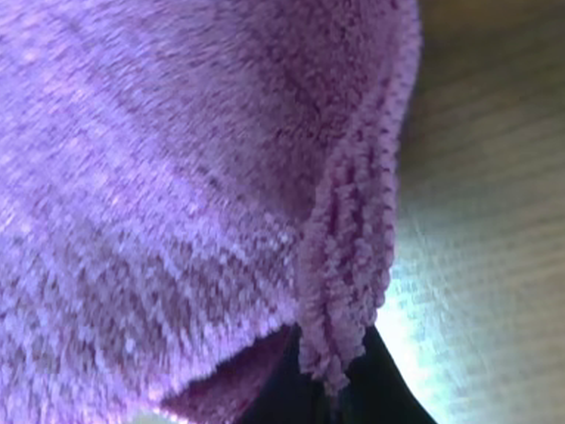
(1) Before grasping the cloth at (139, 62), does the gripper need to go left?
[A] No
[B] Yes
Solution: [B]
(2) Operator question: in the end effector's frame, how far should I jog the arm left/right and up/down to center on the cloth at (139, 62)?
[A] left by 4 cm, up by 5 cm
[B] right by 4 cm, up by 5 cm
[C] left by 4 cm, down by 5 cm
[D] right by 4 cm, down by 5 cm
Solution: [A]
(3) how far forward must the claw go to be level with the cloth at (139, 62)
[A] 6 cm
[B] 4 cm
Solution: [B]
